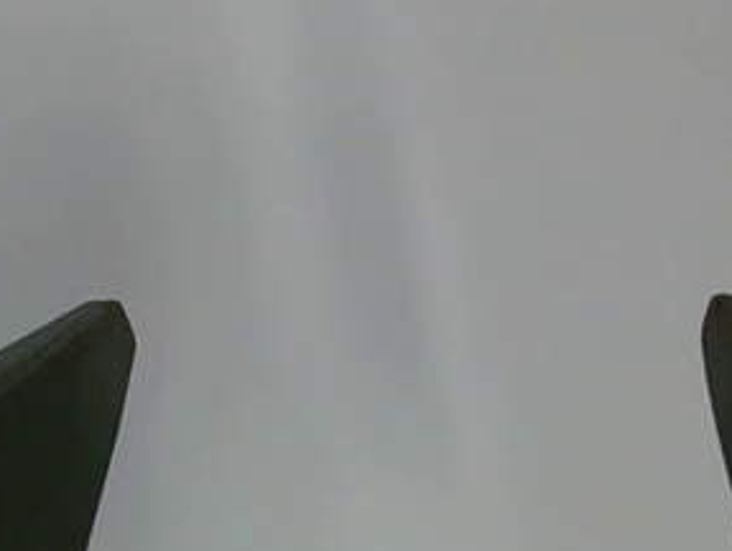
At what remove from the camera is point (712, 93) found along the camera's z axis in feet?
1.218

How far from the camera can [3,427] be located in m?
0.110

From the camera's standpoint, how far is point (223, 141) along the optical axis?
0.344 metres

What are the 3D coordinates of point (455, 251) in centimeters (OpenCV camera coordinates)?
(3.1, -0.9, 35.4)

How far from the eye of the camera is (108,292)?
1.102 feet

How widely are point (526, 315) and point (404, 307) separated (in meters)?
0.044

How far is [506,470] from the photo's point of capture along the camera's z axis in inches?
13.89

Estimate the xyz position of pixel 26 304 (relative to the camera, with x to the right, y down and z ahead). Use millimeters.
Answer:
(-109, 9, 332)

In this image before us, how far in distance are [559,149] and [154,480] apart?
18.0 centimetres

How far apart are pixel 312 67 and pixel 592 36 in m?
0.105

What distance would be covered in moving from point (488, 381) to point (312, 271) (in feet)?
0.236

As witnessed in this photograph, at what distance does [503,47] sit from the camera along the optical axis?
0.361 metres

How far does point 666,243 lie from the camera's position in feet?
1.199

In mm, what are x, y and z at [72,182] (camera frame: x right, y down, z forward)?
(-97, -31, 336)

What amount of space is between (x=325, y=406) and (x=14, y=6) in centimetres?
16.9

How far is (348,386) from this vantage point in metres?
0.346

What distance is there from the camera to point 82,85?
33.8 cm

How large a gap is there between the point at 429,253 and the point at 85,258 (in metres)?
0.115
